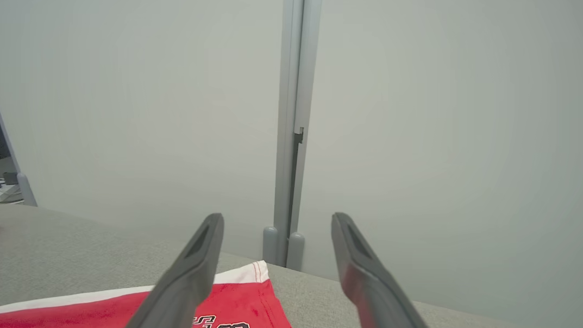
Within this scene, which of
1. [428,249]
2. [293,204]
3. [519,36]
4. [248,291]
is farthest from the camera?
[293,204]

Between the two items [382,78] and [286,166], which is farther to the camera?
[286,166]

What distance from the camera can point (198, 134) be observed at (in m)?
0.64

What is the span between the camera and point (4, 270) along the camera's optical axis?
0.28 m

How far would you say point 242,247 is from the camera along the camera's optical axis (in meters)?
0.72

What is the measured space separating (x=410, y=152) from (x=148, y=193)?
684mm

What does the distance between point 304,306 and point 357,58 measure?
0.42m

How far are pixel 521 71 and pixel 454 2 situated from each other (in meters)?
0.15

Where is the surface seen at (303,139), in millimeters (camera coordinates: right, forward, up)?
(25, 576, 51)

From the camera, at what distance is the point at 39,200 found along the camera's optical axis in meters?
0.90

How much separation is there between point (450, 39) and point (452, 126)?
140mm

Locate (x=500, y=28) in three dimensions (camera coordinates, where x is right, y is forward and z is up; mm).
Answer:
(314, 437, 203)

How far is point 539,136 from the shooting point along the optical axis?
45.9cm

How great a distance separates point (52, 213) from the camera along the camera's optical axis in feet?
1.45

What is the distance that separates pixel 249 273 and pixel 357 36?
430mm

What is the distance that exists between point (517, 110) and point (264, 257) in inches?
23.40

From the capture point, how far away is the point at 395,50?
48.5cm

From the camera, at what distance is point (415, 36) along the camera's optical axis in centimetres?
47.2

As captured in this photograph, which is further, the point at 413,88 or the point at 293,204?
the point at 293,204

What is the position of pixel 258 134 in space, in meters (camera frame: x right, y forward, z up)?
(-0.074, 0.602, 0.065)

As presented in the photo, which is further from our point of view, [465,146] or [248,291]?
[465,146]

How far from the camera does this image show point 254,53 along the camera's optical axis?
0.55 meters

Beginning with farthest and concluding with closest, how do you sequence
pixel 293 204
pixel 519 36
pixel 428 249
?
pixel 293 204
pixel 428 249
pixel 519 36
